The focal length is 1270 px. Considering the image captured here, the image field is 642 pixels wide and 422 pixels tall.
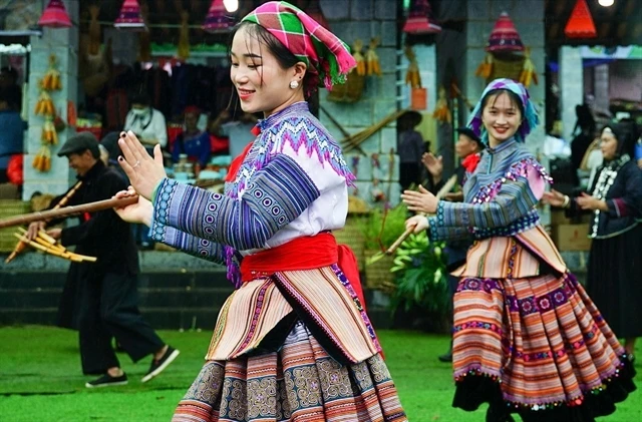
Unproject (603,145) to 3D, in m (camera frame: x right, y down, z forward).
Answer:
(2.11, -0.49, 9.50)

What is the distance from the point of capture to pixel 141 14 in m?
14.2

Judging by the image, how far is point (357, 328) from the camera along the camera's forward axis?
3.66 metres

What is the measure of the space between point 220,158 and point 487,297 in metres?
8.97

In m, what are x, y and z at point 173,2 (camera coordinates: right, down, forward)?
(-1.77, -2.50, 15.27)

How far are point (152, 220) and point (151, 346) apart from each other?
513 cm

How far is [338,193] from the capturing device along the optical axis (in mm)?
3689

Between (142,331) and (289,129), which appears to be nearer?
(289,129)

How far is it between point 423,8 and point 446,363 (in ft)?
17.6

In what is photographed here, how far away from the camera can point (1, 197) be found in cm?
1346

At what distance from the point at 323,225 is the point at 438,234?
254 centimetres

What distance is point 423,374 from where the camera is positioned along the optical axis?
9.02m

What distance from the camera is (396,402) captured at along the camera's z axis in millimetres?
3656

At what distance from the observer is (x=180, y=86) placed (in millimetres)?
15633

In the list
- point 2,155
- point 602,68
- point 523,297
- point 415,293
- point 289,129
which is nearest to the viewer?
point 289,129

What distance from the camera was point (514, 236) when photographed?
245 inches

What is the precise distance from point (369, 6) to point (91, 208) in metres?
10.5

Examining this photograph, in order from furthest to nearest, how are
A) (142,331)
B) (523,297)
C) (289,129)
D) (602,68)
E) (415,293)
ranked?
(602,68) > (415,293) > (142,331) > (523,297) > (289,129)

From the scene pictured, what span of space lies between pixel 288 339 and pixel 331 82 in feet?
2.75

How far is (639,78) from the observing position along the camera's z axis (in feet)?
59.9

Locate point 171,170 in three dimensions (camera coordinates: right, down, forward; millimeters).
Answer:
(-1746, -467, 14828)

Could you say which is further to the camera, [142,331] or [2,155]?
[2,155]

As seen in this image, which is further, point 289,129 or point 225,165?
point 225,165
